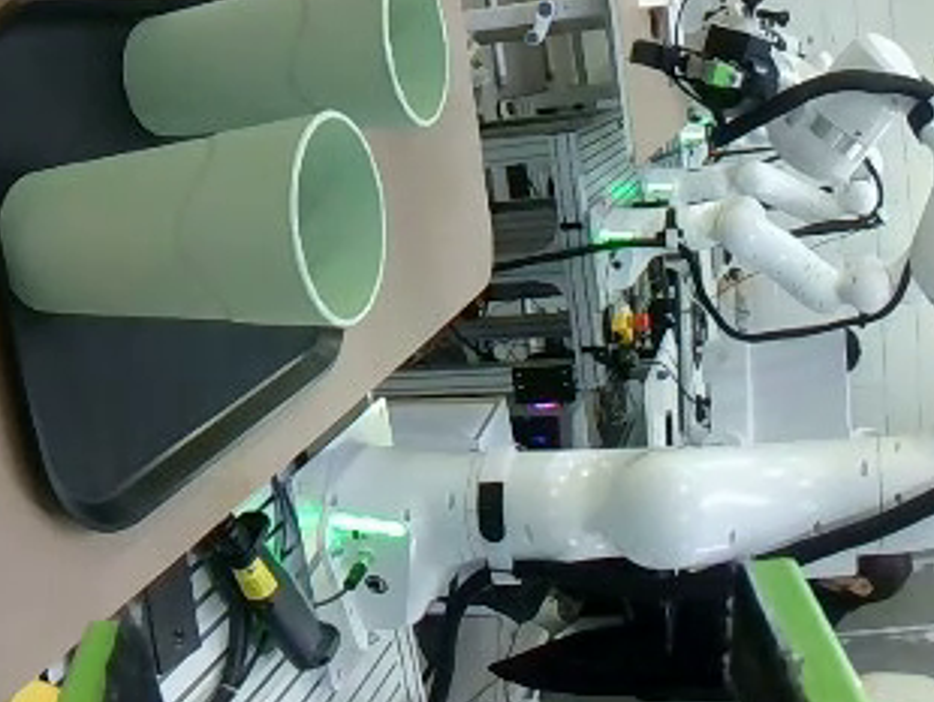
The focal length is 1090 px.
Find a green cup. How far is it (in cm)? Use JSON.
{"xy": [257, 224], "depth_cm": 41.1}
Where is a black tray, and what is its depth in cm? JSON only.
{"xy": [128, 399], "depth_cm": 55.9}
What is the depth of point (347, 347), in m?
0.855
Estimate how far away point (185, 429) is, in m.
0.613
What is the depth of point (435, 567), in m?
1.033
